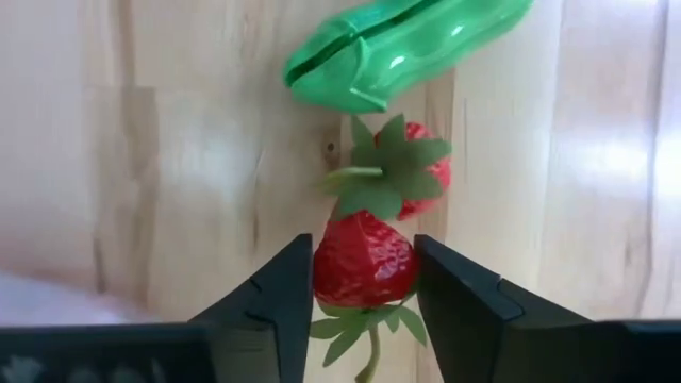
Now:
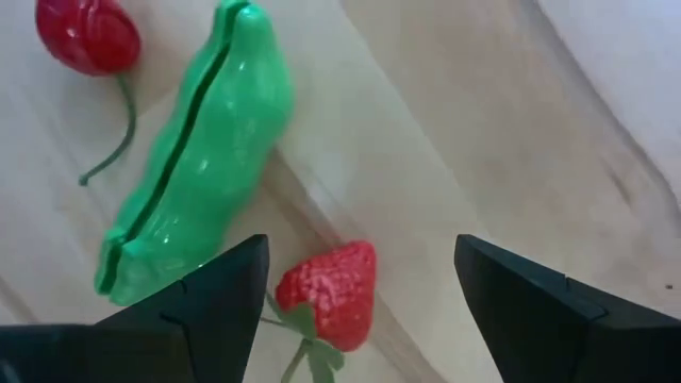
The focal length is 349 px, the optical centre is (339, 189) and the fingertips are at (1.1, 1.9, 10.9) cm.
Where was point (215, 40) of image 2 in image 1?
out of view
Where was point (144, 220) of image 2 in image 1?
[376, 34]
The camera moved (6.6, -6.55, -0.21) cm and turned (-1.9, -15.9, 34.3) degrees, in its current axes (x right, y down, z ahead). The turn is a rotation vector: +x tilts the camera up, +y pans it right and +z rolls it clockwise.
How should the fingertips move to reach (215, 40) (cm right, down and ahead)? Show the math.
Match in image 1: out of view, so can't triangulate
Estimated depth ≈ 9.2 cm
Right of the camera = (x − centre x) × depth ÷ focal length = (215 − 339) × 9.2 ÷ 349 = -3.3 cm
Down from the camera = (y − centre y) × depth ÷ focal length = (40 − 189) × 9.2 ÷ 349 = -3.9 cm
Offset = (right, down, depth) − fingertips = (-3.3, -3.9, 9.2) − (1.1, 1.9, 10.9) = (-4.4, -5.8, -1.7) cm
Would the fingertips close on that exact spot? no
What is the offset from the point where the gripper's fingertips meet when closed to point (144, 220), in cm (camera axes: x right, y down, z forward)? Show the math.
Match in image 1: (376, 34)
Lens distortion: small
Corrected for the turn = (376, 34) rotated by (1.9, 15.9, -34.3) degrees = (369, -7)
Disparity in y = -7 − 220 = -227 px
Pixels from centre = -7 − 189 = -196 px
Depth = (focal length × move down − pixels from centre × move ahead) ÷ disparity = (349 × (-6.55) − (-196) × (-0.21)) ÷ (-227) = (-2285.95 − 41.16) ÷ (-227) = -2327.11 ÷ (-227) = 10.3 cm
Right of the camera = (x − centre x) × depth ÷ focal length = (144 − 339) × 10.3 ÷ 349 = -5.8 cm
Down from the camera = (y − centre y) × depth ÷ focal length = (220 − 189) × 10.3 ÷ 349 = 0.9 cm
Offset = (right, down, depth) − fingertips = (-5.8, 0.9, 10.3) − (1.1, 1.9, 10.9) = (-6.9, -1.0, -0.6) cm
Would the fingertips close on that exact spot? no
